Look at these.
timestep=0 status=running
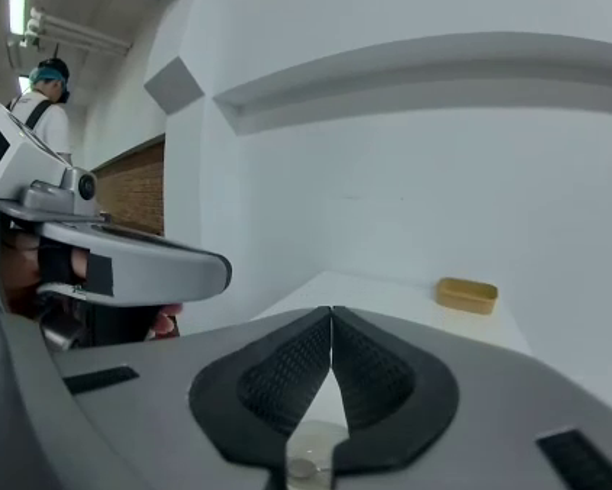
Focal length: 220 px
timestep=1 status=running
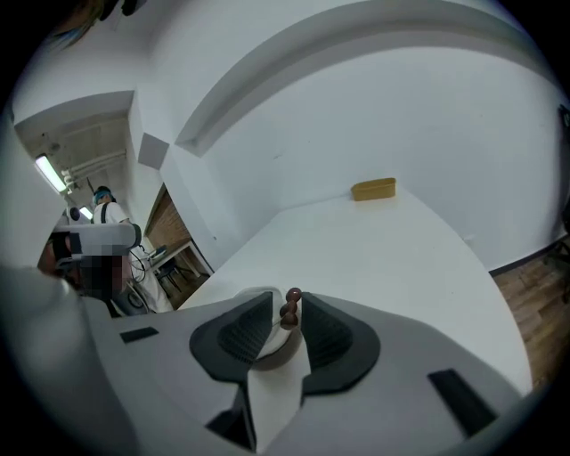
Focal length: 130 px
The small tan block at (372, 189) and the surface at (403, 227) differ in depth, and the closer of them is the surface at (403, 227).
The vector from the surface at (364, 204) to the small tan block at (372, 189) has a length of 61 mm.
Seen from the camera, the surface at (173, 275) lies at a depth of 2327 mm.
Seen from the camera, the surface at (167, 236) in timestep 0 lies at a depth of 1117 mm.
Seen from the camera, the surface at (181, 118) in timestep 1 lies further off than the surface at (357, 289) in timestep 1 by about 358 mm.
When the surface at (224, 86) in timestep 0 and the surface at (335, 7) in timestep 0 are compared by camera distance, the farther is the surface at (224, 86) in timestep 0.
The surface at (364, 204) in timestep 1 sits 434 mm from the camera.
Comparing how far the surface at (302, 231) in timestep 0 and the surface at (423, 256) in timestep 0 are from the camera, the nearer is the surface at (423, 256) in timestep 0.
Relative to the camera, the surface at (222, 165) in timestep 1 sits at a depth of 788 mm.
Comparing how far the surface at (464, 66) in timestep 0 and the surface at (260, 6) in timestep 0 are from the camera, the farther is the surface at (260, 6) in timestep 0.
